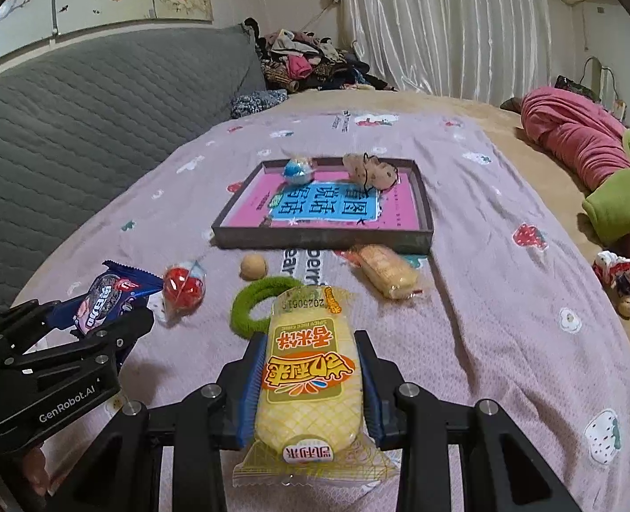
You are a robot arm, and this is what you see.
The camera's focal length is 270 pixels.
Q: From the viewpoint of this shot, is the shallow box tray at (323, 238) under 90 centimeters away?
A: yep
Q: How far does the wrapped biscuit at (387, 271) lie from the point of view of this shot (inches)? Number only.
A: 10.3
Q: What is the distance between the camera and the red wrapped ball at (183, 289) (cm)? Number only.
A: 26.4
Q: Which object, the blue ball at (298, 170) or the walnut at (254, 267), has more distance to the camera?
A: blue ball
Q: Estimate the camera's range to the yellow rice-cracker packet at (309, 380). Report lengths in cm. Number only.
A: 8.8
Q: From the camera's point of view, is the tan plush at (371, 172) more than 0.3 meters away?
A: yep
